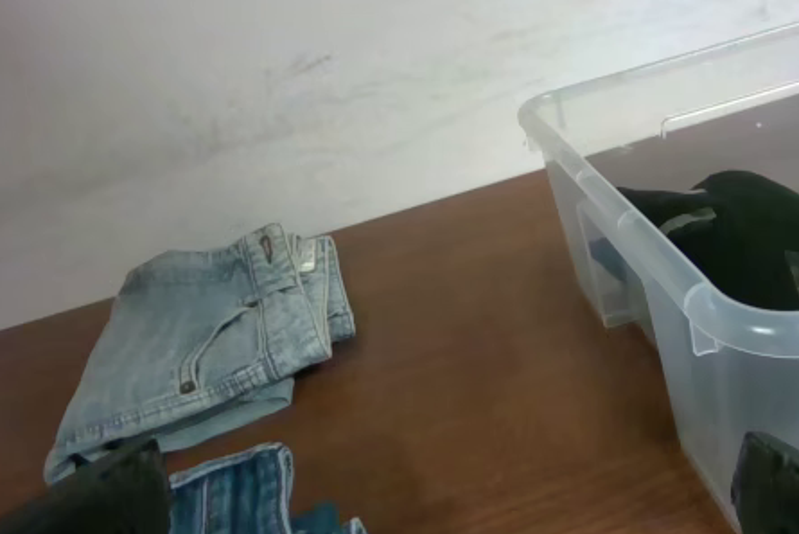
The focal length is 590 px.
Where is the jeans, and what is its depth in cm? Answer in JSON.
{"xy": [232, 313], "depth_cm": 47.4}
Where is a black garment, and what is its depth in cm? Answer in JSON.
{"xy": [767, 247], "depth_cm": 30.6}
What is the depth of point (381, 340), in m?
0.438
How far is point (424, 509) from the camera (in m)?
0.299
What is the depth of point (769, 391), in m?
0.180
